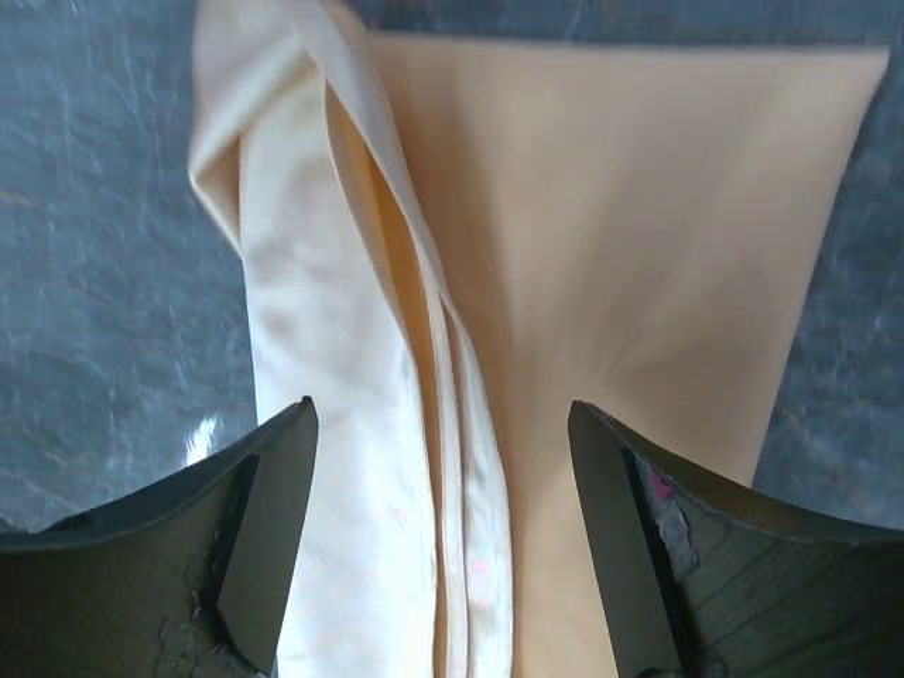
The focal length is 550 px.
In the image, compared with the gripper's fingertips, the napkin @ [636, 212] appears higher.
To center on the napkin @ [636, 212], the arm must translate right.
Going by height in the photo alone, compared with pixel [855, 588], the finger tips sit higher.
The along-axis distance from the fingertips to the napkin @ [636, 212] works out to 0.040 metres.
